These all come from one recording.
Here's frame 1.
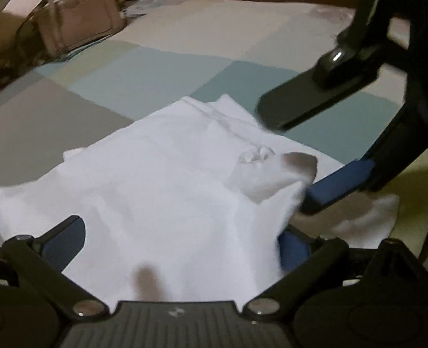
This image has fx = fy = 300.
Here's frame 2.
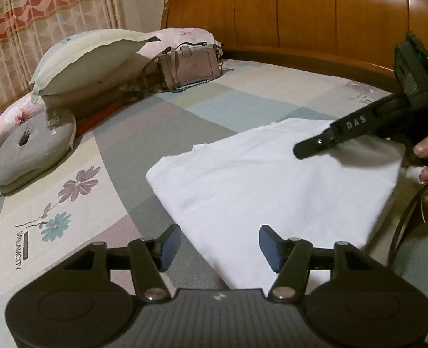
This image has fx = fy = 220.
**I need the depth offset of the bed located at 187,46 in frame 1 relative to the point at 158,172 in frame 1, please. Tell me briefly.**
By about 0.238 meters.

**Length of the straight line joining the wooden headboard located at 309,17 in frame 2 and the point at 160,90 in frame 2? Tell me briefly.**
Just about 0.616 meters.

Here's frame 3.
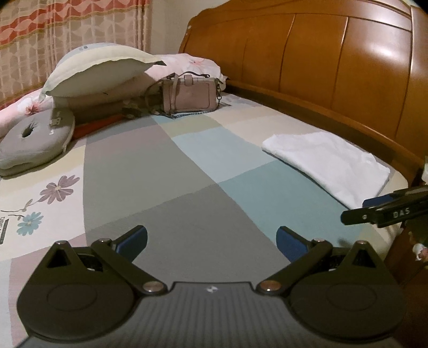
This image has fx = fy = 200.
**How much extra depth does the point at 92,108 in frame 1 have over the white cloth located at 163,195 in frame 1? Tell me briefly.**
That's about 0.163 meters.

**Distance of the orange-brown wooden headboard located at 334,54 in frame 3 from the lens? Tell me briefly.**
0.500 meters from the camera.

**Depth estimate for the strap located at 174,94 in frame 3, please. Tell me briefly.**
I'd estimate 0.685 meters.

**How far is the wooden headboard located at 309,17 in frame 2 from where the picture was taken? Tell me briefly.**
Roughly 0.587 meters.

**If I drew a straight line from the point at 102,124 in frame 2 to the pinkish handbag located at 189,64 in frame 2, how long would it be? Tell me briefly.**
Around 0.359 meters, point to point.

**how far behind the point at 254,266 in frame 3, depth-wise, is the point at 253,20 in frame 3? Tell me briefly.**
My estimate is 0.545 meters.

